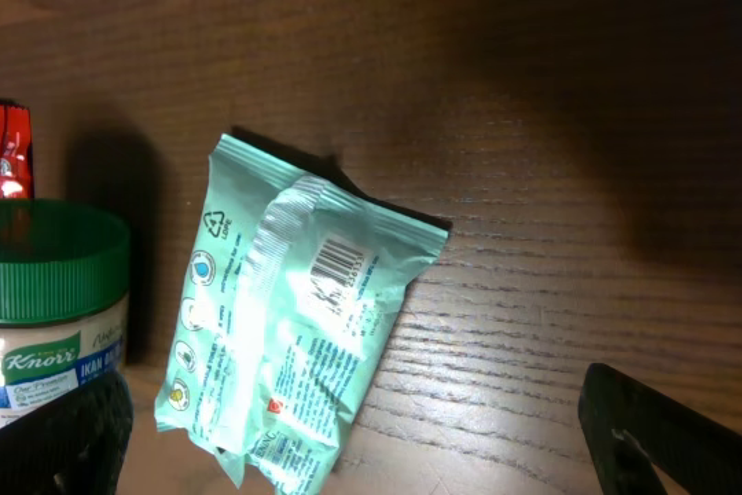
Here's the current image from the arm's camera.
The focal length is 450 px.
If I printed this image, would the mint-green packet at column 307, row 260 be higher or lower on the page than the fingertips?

higher

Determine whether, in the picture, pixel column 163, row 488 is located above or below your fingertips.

below

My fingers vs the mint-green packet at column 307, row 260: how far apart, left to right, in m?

left: 0.013

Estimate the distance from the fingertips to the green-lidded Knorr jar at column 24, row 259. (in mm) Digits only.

123

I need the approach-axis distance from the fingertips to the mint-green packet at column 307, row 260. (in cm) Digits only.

5.6

